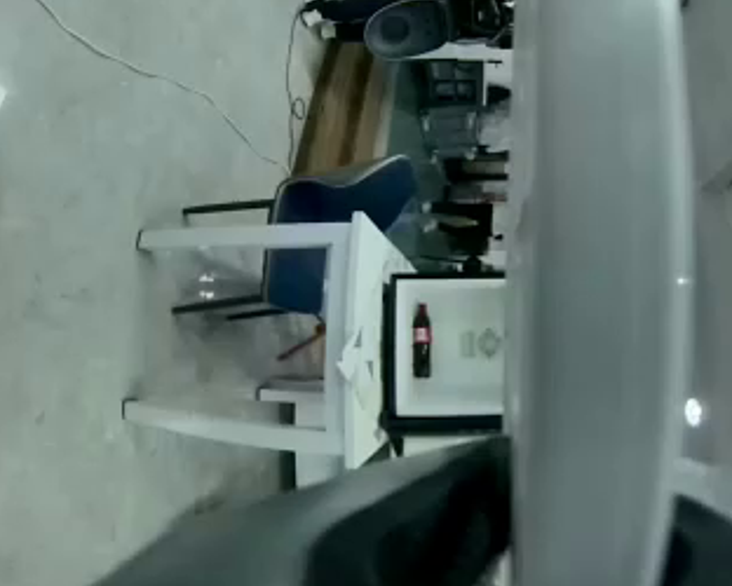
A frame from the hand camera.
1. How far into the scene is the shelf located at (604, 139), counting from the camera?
The depth of the shelf located at (604, 139) is 0.04 m.
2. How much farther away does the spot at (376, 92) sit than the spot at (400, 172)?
From the camera, the spot at (376, 92) is more distant than the spot at (400, 172) by 1.56 m.
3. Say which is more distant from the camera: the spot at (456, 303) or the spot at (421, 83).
Of the spot at (456, 303) and the spot at (421, 83), the one with the larger depth is the spot at (421, 83).
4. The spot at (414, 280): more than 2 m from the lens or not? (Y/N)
N
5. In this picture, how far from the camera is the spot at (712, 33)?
Looking through the camera, the spot at (712, 33) is about 1.57 m away.
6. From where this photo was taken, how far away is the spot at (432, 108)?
The distance between the lens and the spot at (432, 108) is 4.13 m.
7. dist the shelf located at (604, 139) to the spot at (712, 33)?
The direct distance between the shelf located at (604, 139) and the spot at (712, 33) works out to 3.86 m.
